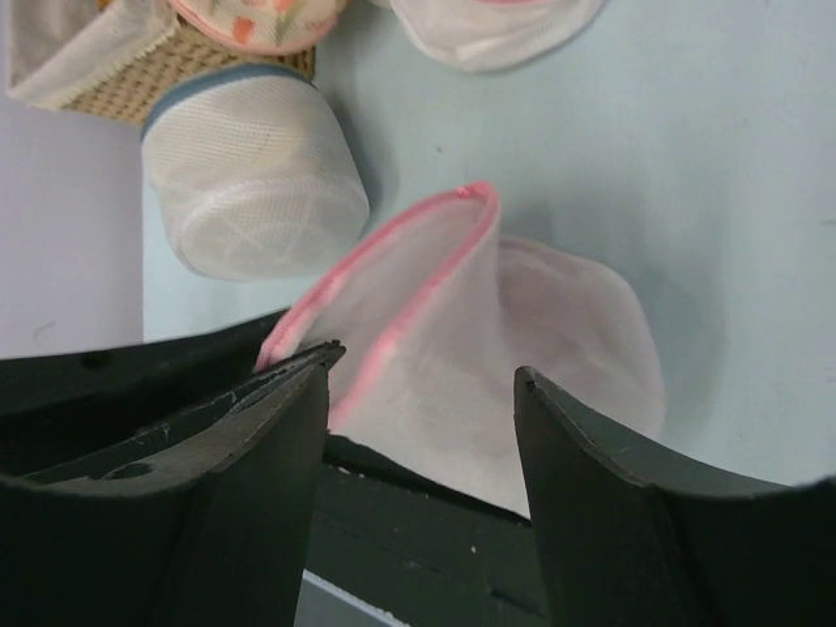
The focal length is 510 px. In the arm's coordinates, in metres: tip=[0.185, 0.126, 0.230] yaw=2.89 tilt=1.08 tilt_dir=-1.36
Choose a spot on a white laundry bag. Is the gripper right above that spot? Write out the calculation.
White laundry bag: at (474, 35)
Going straight down, the gripper lands at: (650, 348)
Error right in the picture: about -0.093 m
Error up in the picture: about 0.209 m
Picture right, in the arm's axes = (cos(yaw), sin(yaw)) = (cos(2.89), sin(2.89)) = (-0.969, 0.249)
Picture up, in the arm's axes = (-sin(yaw), cos(yaw)) = (-0.249, -0.969)
Move = error right * picture right + error up * picture up = -0.093 * (-0.969, 0.249) + 0.209 * (-0.249, -0.969) = (0.038, -0.226) m
Target = tip + move = (0.185, 0.126) + (0.038, -0.226) = (0.223, -0.100) m
Length of the move = sqrt(0.038^2 + (-0.226)^2) = 0.229 m
Lined up (within 0.02 m)? 0.229 >= 0.02, so no
